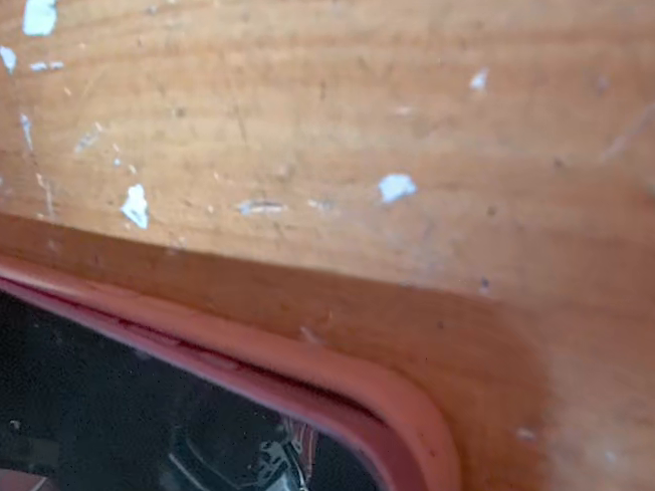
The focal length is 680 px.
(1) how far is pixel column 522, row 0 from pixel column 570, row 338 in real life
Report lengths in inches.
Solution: 1.4 inches
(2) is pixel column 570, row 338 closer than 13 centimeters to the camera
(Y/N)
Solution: Y
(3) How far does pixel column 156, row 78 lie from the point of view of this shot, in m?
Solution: 0.113 meters
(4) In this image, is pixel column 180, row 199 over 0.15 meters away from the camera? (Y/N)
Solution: N
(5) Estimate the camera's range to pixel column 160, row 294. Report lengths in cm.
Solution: 11.8 centimeters
